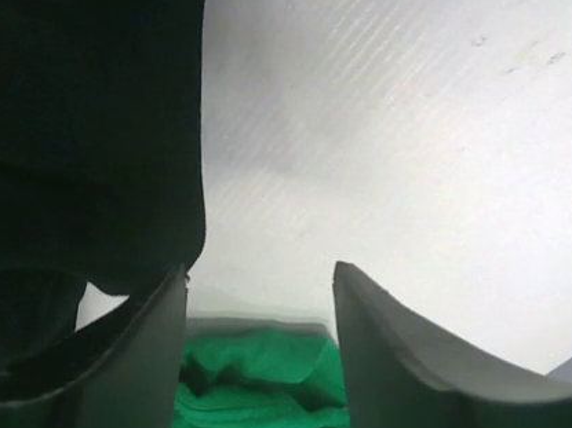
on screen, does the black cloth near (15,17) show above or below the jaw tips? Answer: The black cloth near (15,17) appears above the jaw tips in the camera image.
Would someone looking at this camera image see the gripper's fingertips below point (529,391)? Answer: No.
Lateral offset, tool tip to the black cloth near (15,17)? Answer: Maybe 5.4cm left.
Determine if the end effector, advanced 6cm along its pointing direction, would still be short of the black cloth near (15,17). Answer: no
